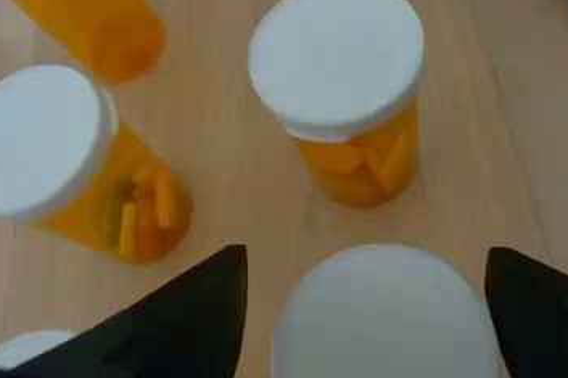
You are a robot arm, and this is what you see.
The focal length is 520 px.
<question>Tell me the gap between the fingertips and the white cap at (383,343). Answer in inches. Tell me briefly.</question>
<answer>0.9 in in a straight line.</answer>
